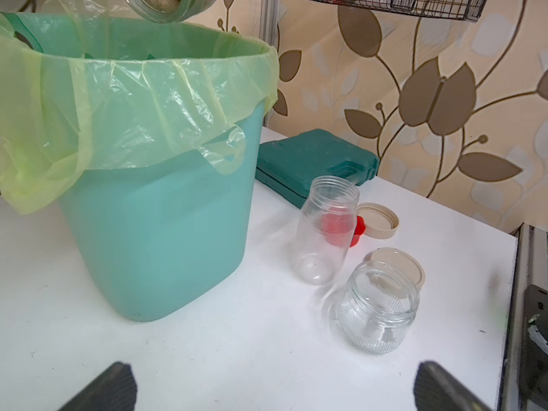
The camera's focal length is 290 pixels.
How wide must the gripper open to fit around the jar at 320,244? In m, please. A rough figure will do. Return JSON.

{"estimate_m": 0.07}

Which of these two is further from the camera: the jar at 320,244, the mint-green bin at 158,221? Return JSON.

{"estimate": "jar"}

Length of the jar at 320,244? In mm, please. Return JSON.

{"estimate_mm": 141}

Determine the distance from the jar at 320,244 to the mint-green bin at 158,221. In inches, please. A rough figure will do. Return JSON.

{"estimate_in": 8}

